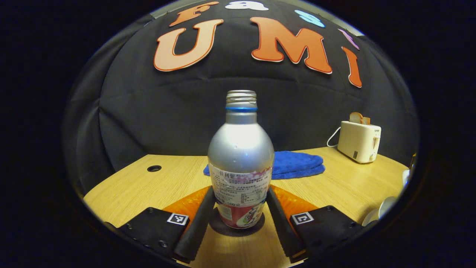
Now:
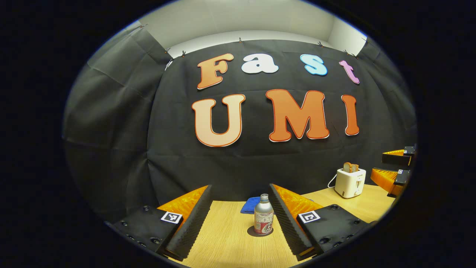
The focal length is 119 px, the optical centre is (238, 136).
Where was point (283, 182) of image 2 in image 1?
[272, 124]
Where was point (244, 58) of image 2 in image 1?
[230, 3]
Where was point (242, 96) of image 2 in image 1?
[219, 20]
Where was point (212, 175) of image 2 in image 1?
[166, 113]
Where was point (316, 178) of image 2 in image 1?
[314, 127]
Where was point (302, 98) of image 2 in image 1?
[297, 30]
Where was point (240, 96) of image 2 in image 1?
[217, 20]
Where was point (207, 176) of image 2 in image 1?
[160, 115]
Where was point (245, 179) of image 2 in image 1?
[213, 117]
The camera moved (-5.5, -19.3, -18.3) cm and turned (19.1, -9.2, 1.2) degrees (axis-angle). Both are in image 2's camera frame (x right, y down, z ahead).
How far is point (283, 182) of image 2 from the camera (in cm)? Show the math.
Match in image 1: (272, 124)
Lens distortion: too large to triangulate
Estimated depth ≈ 55.2 cm
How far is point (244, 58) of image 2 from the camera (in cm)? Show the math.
Match in image 1: (230, 3)
Lens distortion: too large to triangulate
Estimated depth ≈ 65.9 cm
